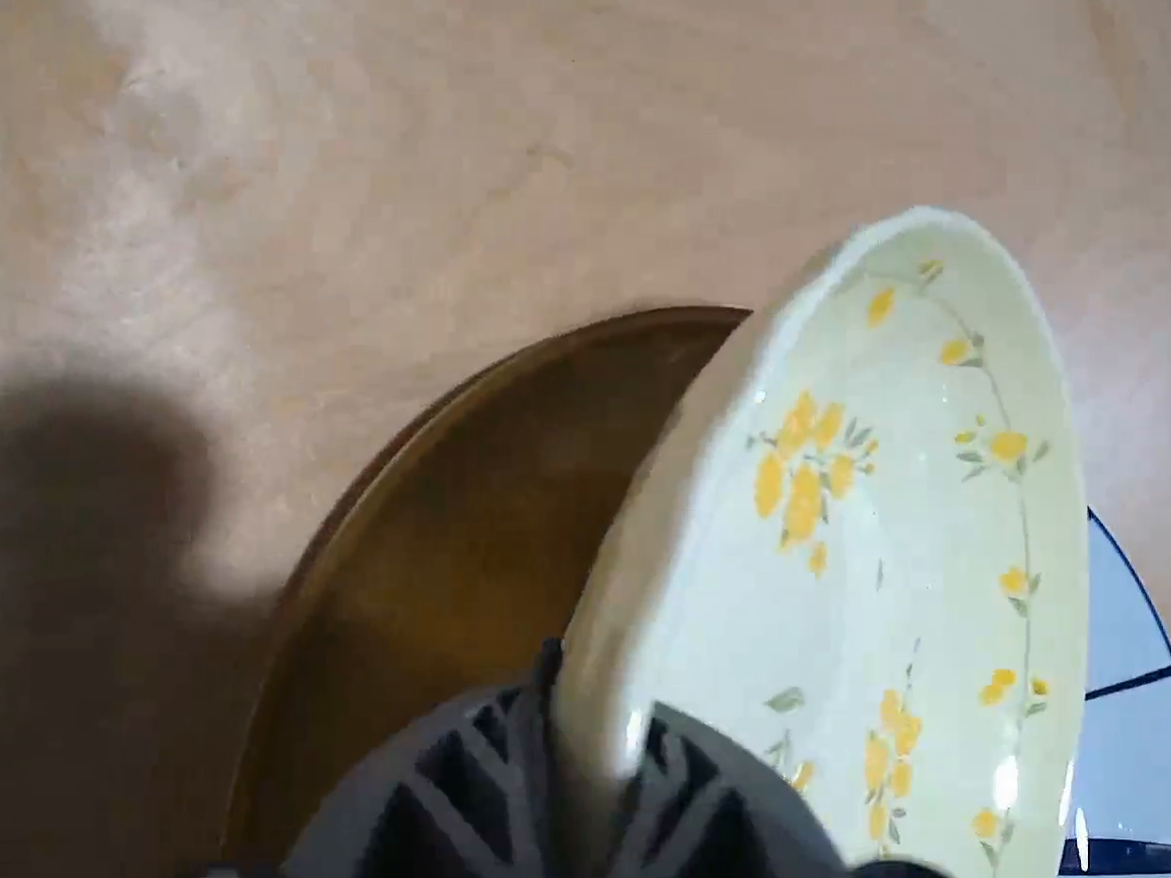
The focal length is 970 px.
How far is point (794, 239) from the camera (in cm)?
25.5
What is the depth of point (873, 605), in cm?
20.2
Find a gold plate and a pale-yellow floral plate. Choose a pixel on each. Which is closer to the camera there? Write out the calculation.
Gold plate: at (441, 570), depth ≈ 17.3 cm
Pale-yellow floral plate: at (842, 563), depth ≈ 19.6 cm
Compare the depths: 17.3 < 19.6
Closer to the camera: gold plate
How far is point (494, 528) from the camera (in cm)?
18.0
